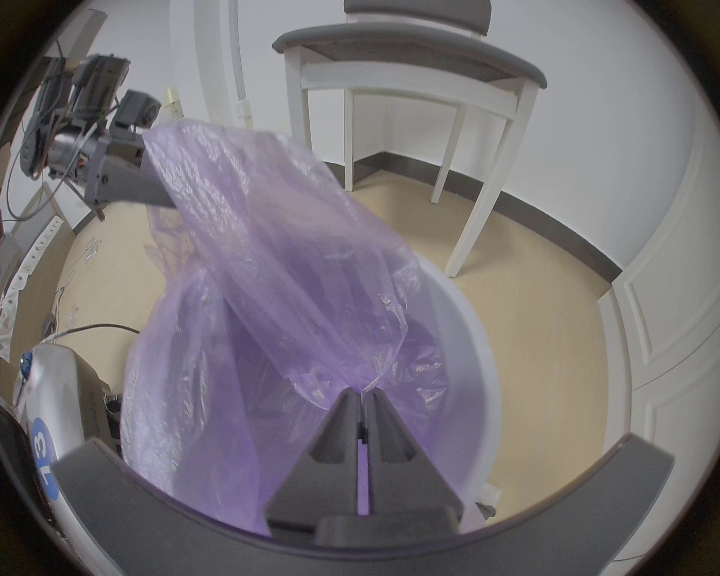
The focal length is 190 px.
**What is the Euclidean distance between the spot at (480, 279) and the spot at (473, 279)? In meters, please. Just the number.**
0.023

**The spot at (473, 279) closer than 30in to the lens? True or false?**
true

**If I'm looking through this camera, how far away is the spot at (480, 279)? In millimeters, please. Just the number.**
453

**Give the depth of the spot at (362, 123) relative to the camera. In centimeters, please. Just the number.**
56.4

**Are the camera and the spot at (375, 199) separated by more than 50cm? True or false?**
true

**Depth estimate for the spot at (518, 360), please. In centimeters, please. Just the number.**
32.4

